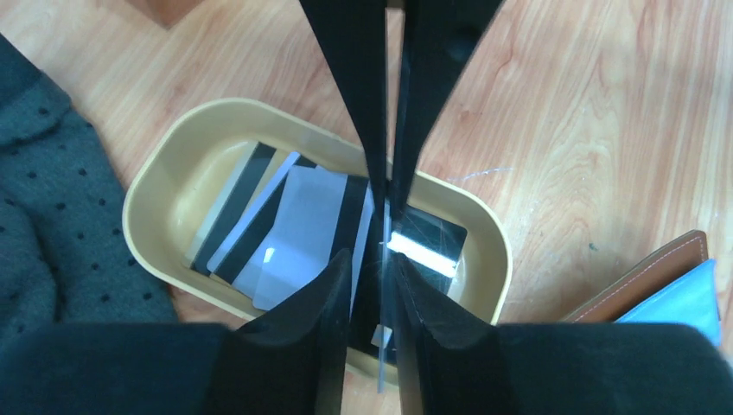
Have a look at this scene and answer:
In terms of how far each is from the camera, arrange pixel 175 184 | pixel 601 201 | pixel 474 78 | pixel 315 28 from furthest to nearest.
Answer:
pixel 474 78 → pixel 601 201 → pixel 175 184 → pixel 315 28

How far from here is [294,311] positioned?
86 mm

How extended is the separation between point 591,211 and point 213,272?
0.765ft

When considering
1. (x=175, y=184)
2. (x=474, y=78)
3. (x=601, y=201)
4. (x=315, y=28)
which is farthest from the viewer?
(x=474, y=78)

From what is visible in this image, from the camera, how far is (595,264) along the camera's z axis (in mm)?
228

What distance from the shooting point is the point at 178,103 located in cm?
24.6

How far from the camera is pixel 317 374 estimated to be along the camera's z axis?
0.081 m

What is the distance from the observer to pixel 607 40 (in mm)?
277

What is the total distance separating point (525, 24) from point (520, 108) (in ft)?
0.240

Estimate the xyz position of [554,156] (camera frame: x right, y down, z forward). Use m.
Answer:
(0.121, -0.037, 0.248)

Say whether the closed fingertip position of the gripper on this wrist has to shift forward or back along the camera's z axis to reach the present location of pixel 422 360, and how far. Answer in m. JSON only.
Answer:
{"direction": "back", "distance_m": 0.072}

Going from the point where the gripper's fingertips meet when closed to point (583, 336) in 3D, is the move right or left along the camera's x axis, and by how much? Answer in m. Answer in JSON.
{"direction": "right", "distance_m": 0.020}

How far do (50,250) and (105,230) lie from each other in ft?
0.106

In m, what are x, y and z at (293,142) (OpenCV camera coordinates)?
(-0.048, -0.042, 0.226)

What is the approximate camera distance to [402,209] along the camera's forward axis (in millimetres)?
140

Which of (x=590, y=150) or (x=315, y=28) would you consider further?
(x=590, y=150)

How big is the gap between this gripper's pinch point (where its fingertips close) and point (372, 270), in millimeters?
62

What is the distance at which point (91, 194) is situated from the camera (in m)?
0.214

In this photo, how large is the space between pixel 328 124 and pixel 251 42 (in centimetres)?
8.6

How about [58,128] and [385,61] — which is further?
[58,128]

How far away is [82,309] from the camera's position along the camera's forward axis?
0.195m

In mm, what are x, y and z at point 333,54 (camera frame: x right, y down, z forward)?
(-10, -38, 91)

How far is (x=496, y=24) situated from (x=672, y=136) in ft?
0.479

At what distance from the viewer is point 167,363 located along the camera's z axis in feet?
0.104

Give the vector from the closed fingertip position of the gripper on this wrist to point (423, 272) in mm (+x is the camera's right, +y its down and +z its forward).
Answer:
(29, 16, 62)

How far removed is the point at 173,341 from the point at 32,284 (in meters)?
0.207

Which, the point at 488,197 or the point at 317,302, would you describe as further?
the point at 488,197
